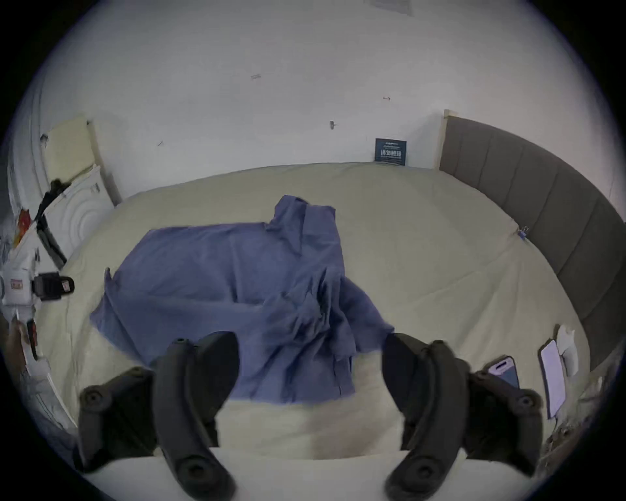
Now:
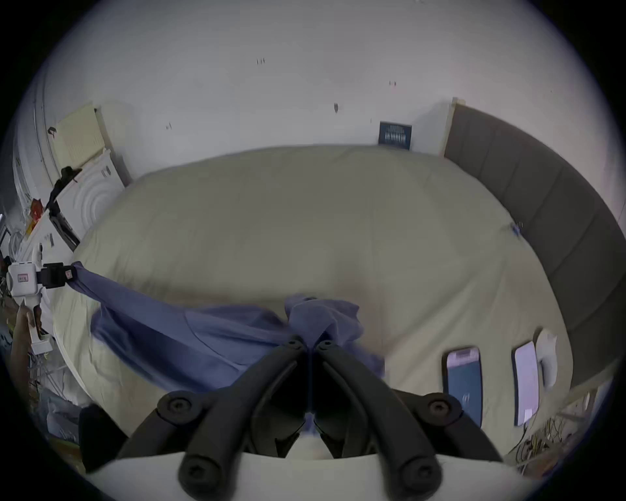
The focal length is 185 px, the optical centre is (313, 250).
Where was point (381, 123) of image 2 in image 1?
[377, 140]
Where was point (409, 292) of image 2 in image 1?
[442, 310]
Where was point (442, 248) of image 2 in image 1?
[462, 260]
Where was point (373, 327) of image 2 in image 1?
hidden
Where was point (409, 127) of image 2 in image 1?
[404, 143]
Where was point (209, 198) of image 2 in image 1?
[203, 219]
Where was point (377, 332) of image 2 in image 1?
hidden
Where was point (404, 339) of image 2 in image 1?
hidden
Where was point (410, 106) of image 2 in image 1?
[404, 121]
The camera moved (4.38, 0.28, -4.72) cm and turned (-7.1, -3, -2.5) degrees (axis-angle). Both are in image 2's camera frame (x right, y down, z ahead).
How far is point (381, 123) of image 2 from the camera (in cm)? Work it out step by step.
Same point in image 1: (377, 140)
Lens distortion: too large to triangulate
Depth by eye ~ 73.9 cm
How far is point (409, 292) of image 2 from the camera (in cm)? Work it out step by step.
Same point in image 1: (442, 310)
Lens distortion: too large to triangulate
Depth by eye ~ 27.0 cm
